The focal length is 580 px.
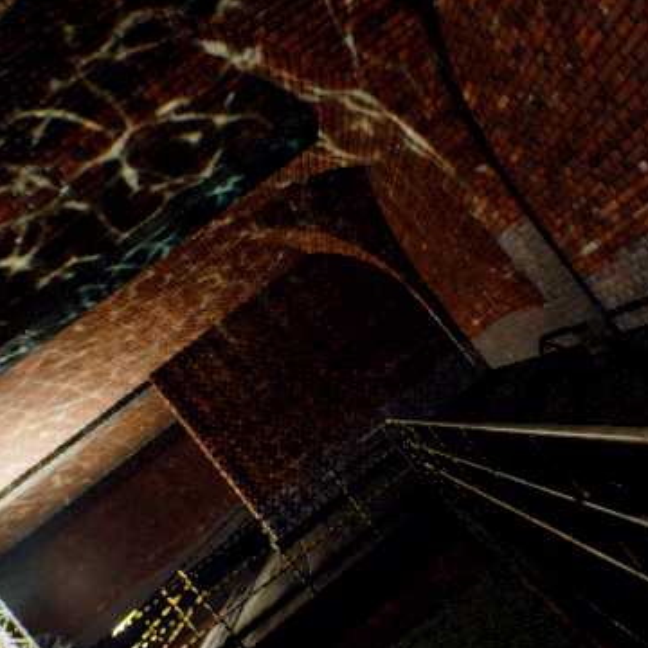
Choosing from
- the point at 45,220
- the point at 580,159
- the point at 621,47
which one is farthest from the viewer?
the point at 45,220

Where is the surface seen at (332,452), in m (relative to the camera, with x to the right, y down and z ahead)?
(0.18, 2.39, 10.33)

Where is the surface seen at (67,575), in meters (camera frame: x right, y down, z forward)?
(-8.73, 8.69, 19.58)

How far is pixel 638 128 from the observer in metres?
3.94

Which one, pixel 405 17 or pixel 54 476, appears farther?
pixel 54 476

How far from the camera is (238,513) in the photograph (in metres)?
19.8

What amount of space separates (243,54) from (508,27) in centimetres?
210

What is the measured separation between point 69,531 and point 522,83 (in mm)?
20391

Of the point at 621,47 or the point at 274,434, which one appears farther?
the point at 274,434

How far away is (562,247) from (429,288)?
4883 millimetres

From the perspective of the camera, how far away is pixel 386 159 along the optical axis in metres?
6.71

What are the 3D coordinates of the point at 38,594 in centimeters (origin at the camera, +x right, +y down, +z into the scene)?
(-954, 919, 1920)

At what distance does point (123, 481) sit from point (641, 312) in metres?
18.5

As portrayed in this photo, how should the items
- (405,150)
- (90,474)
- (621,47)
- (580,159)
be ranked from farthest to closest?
(90,474)
(405,150)
(580,159)
(621,47)

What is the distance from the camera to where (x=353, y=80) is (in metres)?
5.50

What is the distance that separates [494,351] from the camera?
9.58 m

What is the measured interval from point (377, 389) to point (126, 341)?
431 cm

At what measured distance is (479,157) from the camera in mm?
5977

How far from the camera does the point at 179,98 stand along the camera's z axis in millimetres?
5100

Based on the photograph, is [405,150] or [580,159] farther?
[405,150]

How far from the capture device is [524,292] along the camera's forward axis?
709 cm

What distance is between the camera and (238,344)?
421 inches

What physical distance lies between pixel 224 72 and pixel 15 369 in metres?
4.49
